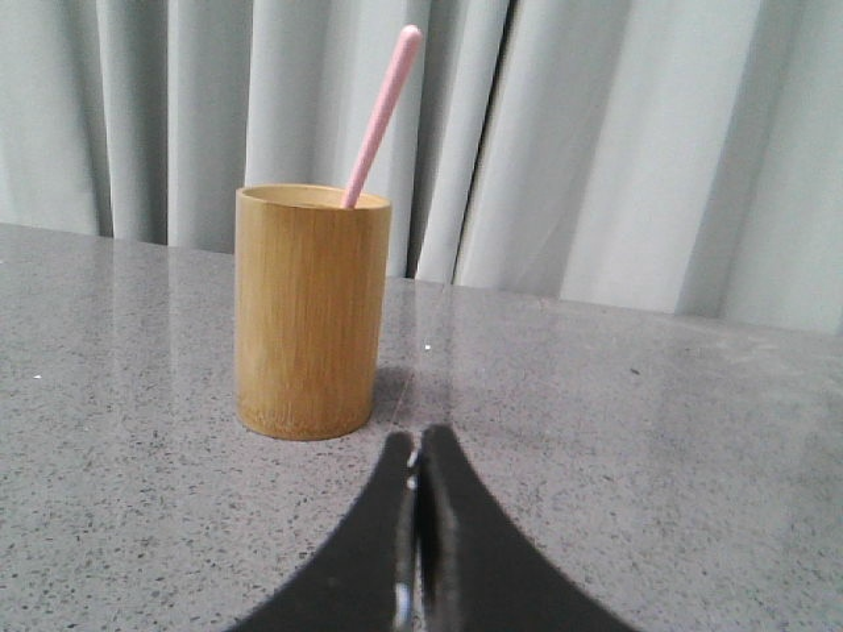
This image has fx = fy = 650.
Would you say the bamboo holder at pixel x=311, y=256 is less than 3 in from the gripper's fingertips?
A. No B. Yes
A

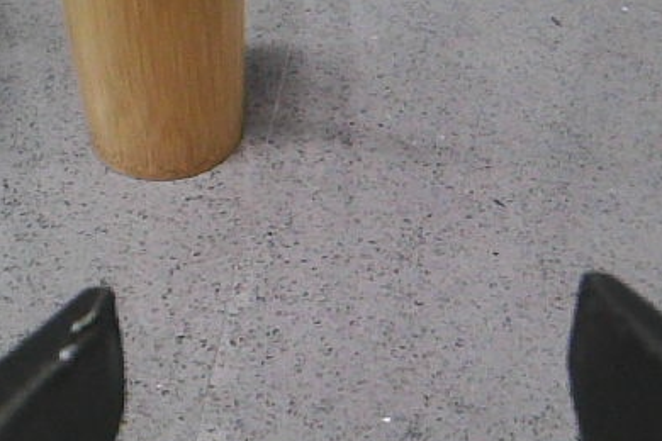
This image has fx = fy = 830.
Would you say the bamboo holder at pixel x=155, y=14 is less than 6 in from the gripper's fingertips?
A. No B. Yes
A

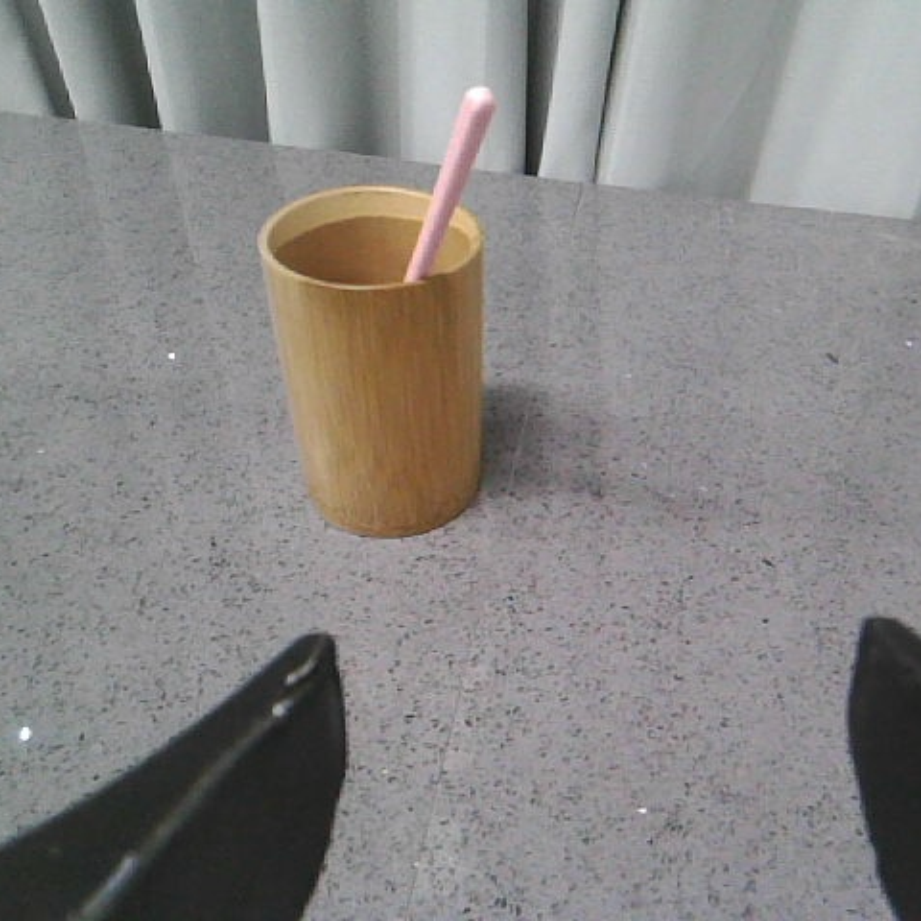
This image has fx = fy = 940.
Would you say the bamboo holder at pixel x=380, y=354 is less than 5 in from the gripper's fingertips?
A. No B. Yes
A

